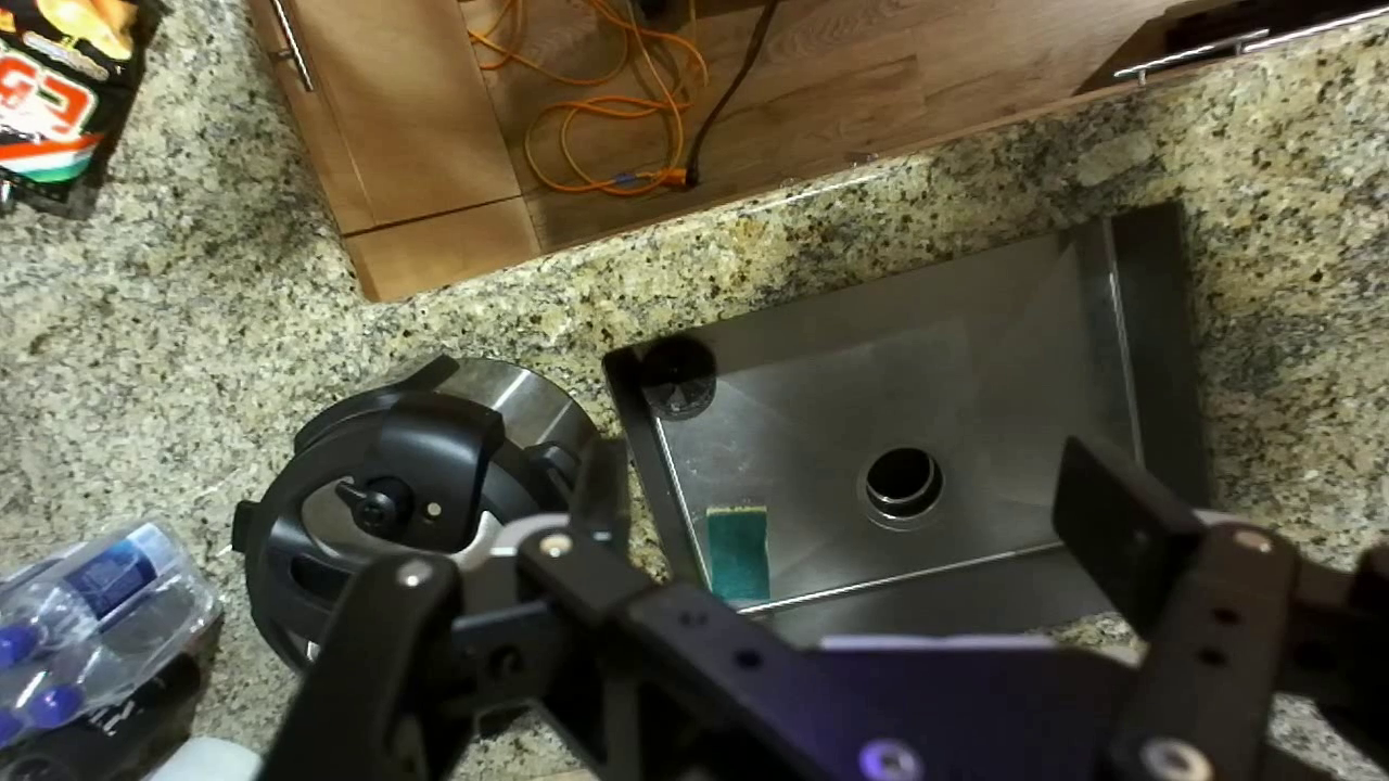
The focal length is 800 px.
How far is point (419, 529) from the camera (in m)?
0.504
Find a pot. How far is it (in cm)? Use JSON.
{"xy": [417, 476], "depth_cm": 49.5}
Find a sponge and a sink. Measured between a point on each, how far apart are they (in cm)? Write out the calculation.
Sponge: pixel (739, 552), depth ≈ 93.6 cm
Sink: pixel (977, 369), depth ≈ 85.9 cm
Gap in the image plane ≈ 33.1 cm
Depth gap = 93.6 - 85.9 = 7.7 cm
Total distance = √(gap in the image plane² + depth gap²) = √(33.1² + 7.7²) = 34.0 cm
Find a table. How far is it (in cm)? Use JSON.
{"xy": [163, 358], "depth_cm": 74.8}
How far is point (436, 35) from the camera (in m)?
1.252
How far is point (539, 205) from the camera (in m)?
1.506
